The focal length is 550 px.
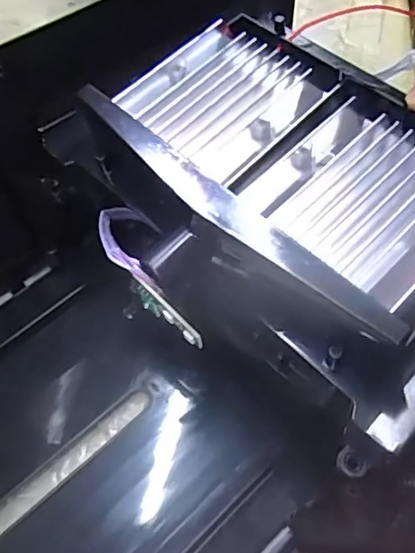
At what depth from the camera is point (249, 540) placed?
0.238 metres

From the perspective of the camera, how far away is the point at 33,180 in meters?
0.262

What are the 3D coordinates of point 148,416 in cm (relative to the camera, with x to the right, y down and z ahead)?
(-2.7, 6.6, 26.9)

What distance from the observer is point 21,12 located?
17.31 inches

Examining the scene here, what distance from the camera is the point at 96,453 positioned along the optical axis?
26.6 cm

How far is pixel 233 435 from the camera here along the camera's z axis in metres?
0.257

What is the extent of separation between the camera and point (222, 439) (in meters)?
0.257

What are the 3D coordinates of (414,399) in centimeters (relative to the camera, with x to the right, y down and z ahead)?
(6.7, 3.9, 17.7)

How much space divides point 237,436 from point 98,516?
0.229 feet

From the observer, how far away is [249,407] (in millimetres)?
258

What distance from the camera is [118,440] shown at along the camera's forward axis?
267mm

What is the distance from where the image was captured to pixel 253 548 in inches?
9.25

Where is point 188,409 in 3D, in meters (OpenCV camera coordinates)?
(-0.008, 0.062, 0.264)
